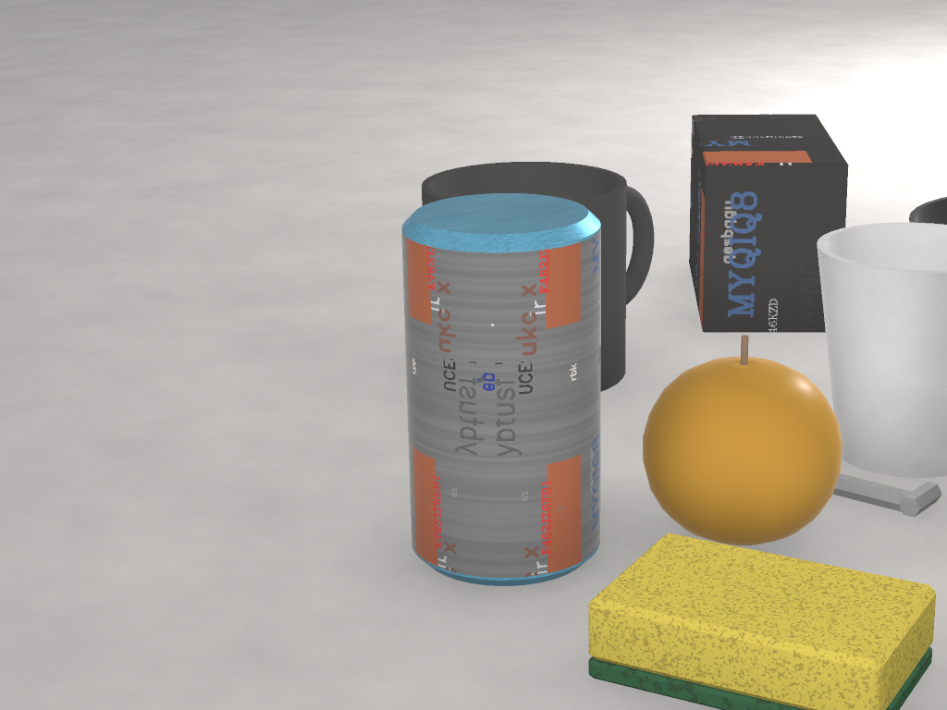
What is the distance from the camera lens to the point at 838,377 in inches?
27.55

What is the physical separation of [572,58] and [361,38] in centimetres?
26.6

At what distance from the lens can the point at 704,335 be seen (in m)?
0.872

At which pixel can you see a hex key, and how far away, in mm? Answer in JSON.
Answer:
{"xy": [888, 495], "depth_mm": 663}

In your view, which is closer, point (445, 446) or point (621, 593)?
point (621, 593)

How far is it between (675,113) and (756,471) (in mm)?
860

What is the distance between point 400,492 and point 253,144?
0.696m

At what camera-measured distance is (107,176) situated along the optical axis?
1245 mm

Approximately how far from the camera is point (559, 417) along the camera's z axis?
591mm

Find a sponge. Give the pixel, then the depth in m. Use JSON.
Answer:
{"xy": [760, 630], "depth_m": 0.517}

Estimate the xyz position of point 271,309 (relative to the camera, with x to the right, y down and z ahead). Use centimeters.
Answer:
(-10.4, -2.3, 92.9)

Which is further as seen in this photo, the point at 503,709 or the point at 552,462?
the point at 552,462

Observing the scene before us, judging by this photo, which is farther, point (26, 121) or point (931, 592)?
point (26, 121)

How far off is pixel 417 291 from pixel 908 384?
204mm

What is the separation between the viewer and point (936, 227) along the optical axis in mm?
723

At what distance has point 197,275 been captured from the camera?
0.995m

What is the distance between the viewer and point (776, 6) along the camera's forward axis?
6.712ft

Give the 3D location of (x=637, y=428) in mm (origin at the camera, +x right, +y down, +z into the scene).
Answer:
(68, 31, 751)

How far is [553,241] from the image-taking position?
0.573 m
